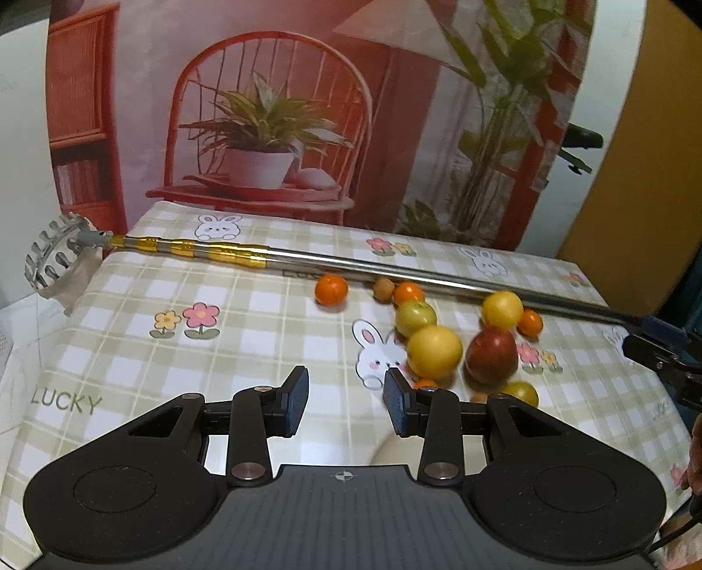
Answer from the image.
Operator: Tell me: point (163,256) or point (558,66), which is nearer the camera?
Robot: Point (163,256)
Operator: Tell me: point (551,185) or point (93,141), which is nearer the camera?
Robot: Point (93,141)
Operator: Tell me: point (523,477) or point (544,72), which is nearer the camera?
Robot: Point (523,477)
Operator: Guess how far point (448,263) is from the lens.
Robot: 52.7 cm
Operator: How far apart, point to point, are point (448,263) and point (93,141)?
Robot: 77.8 cm
